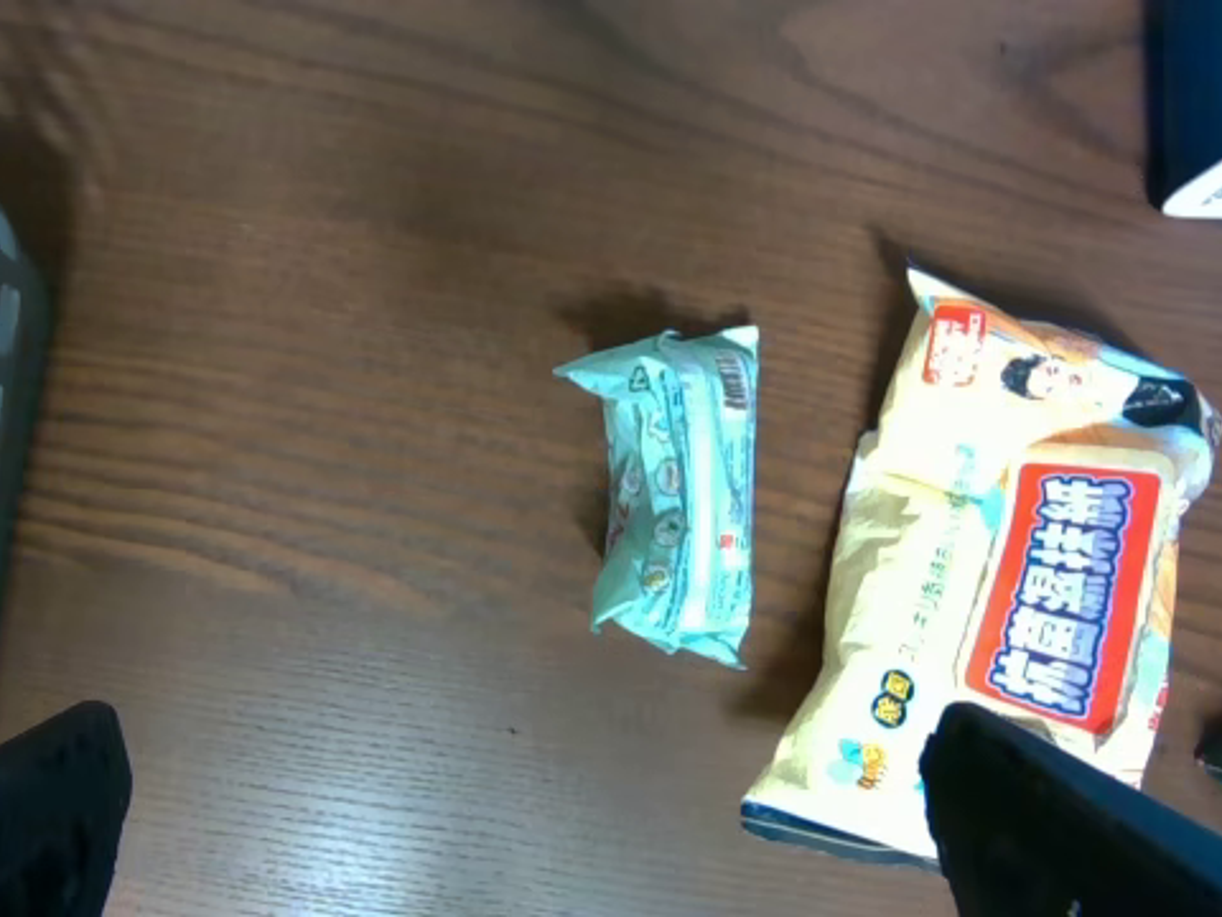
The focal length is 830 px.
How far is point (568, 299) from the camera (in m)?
0.324
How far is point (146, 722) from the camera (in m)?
0.305
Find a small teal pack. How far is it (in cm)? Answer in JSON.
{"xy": [673, 383], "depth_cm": 28.1}
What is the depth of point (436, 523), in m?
0.316
